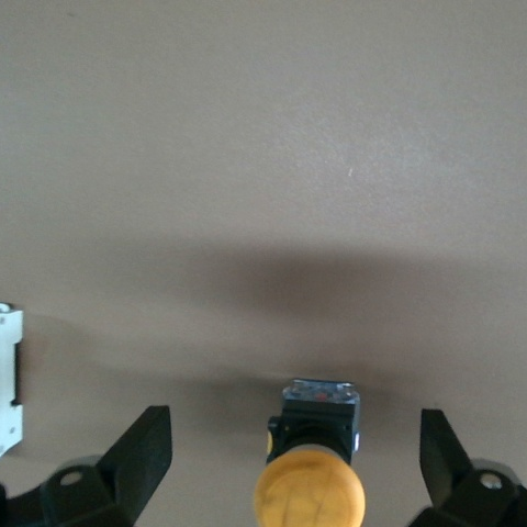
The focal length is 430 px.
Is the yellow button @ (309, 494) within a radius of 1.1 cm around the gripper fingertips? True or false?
false
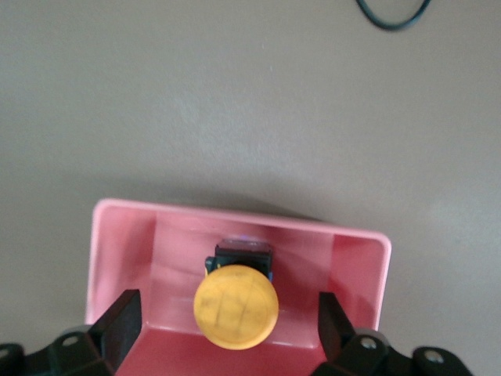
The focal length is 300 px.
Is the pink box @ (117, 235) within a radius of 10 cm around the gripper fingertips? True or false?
true
